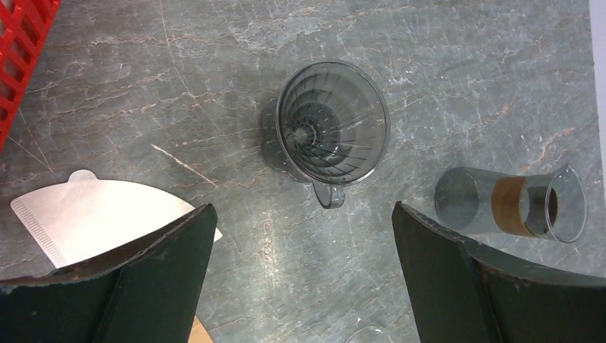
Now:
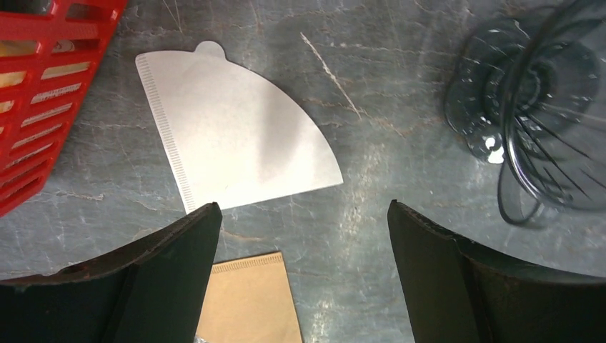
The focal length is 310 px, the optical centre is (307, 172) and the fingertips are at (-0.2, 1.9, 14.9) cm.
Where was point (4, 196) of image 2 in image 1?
out of view
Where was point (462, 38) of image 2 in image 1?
[258, 117]
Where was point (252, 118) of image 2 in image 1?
[132, 215]
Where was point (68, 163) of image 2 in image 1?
out of view
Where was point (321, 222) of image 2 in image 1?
[219, 273]
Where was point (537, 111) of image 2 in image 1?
[320, 143]
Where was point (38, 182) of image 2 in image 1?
out of view
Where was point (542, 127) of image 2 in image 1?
[326, 151]
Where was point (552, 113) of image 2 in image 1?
[326, 141]
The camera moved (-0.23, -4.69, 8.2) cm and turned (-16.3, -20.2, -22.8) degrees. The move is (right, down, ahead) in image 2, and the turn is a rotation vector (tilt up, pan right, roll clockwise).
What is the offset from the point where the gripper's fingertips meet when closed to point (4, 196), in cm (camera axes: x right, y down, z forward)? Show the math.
In image 1: out of view, so can't triangulate
Depth: about 17.4 cm
Right of the camera: about -17.2 cm
Down from the camera: about 1.4 cm
Offset = (right, down, depth) - fingertips = (-17.2, 1.4, 17.4) - (-0.2, 1.9, 14.9) = (-17.0, -0.5, 2.5) cm
Would the fingertips close on that exact spot? no
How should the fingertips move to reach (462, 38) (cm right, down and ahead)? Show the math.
In image 1: (258, 117)
Lens distortion: too large to triangulate
Depth: about 19.4 cm
Right of the camera: about 9.8 cm
Down from the camera: about -8.5 cm
Offset = (right, down, depth) - fingertips = (9.8, -8.5, 19.4) - (-0.2, 1.9, 14.9) = (10.0, -10.4, 4.5) cm
Would the fingertips close on that exact spot? no
